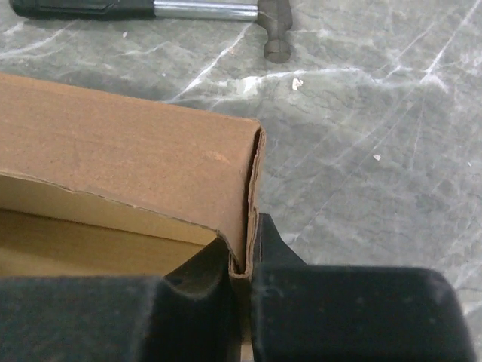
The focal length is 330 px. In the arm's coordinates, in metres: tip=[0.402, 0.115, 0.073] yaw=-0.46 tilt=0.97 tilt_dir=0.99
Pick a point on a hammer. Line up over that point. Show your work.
Hammer: pixel (265, 15)
Spot straight below the gripper: (240, 217)
Offset right in the image ≈ 0.014 m
Offset up in the image ≈ 0.129 m
Image right, in the arm's axes = (cos(yaw), sin(yaw)) = (cos(-0.46), sin(-0.46)) = (0.896, -0.444)
Image up, in the arm's axes = (-sin(yaw), cos(yaw)) = (0.444, 0.896)
Move = offset right × image right + offset up × image up = 0.014 × (0.896, -0.444) + 0.129 × (0.444, 0.896) = (0.070, 0.109) m
New position = tip + move = (0.402, 0.115) + (0.070, 0.109) = (0.472, 0.224) m
Distance to move = √(0.070² + 0.109²) = 0.130 m
Lined up already (within 0.02 m)? 0.130 ≥ 0.02, so no
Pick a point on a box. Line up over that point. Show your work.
Box: pixel (99, 181)
Spot straight below the gripper: (240, 217)
Offset right in the image ≈ -0.050 m
Offset up in the image ≈ 0.013 m
Image right, in the arm's axes = (cos(yaw), sin(yaw)) = (cos(-0.46), sin(-0.46)) = (0.896, -0.444)
Image up, in the arm's axes = (-sin(yaw), cos(yaw)) = (0.444, 0.896)
Move = offset right × image right + offset up × image up = -0.050 × (0.896, -0.444) + 0.013 × (0.444, 0.896) = (-0.039, 0.034) m
New position = tip + move = (0.402, 0.115) + (-0.039, 0.034) = (0.363, 0.149) m
Distance to move = √((-0.039)² + 0.034²) = 0.052 m
Lined up already (within 0.02 m)? 0.052 ≥ 0.02, so no
